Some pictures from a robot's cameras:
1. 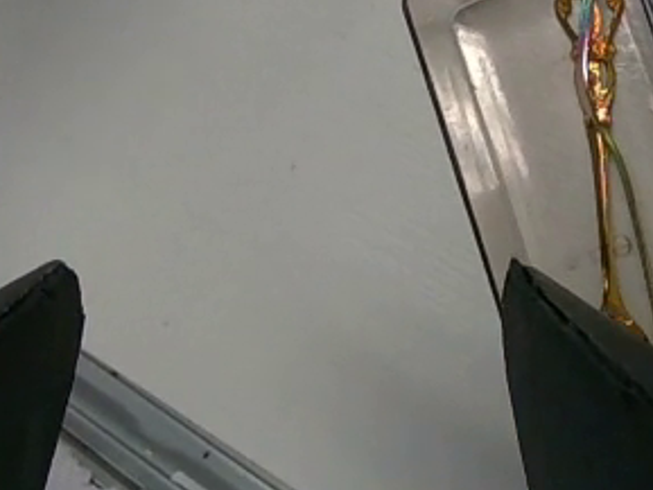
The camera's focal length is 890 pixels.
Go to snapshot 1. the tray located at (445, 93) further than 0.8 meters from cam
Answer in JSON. {"answer": false}
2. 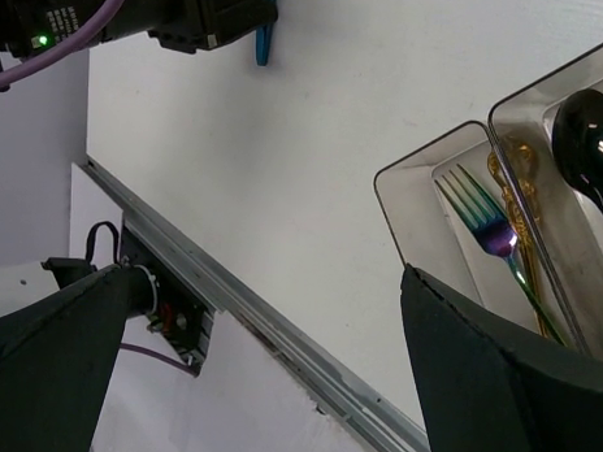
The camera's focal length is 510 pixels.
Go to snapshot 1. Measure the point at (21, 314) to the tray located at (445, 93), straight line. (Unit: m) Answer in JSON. {"answer_m": 0.275}
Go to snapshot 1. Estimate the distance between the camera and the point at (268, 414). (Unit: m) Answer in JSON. {"answer_m": 0.418}
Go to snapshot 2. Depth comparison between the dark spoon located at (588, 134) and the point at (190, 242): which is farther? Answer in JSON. {"answer": "point at (190, 242)"}
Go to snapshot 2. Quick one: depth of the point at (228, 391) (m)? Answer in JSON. {"answer_m": 0.570}
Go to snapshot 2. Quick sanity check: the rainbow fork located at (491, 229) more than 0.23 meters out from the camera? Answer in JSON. {"answer": true}
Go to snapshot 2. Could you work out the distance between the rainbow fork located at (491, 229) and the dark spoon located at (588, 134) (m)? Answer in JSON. {"answer_m": 0.076}
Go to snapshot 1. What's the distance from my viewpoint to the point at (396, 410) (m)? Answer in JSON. {"answer_m": 0.392}
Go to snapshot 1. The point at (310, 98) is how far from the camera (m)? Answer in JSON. {"answer_m": 0.395}
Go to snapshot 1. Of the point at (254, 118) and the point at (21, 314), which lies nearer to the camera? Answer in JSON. {"answer": "point at (21, 314)"}
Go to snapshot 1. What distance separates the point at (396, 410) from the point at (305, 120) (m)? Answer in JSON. {"answer_m": 0.134}
